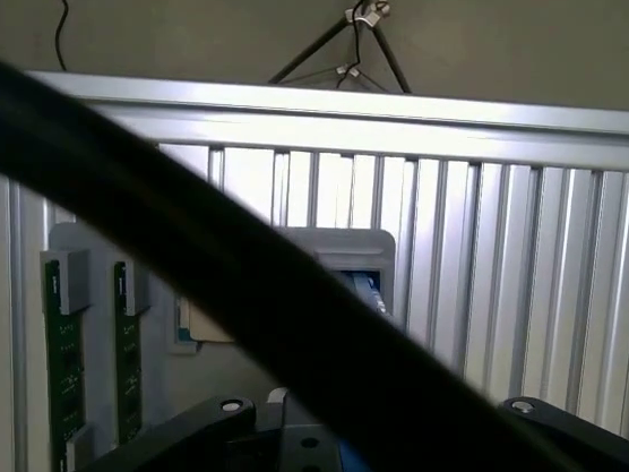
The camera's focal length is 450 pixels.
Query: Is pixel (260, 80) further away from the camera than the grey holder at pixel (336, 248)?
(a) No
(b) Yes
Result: b
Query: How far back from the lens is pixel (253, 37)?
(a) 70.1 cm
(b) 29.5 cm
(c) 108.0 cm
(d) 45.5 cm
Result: c
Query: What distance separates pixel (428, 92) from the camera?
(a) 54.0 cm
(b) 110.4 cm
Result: b
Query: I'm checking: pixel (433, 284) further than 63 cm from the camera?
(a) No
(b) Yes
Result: a
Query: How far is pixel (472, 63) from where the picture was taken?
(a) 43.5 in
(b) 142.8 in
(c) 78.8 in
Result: a
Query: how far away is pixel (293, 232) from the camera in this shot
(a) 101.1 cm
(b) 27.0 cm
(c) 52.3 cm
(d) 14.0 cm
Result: b
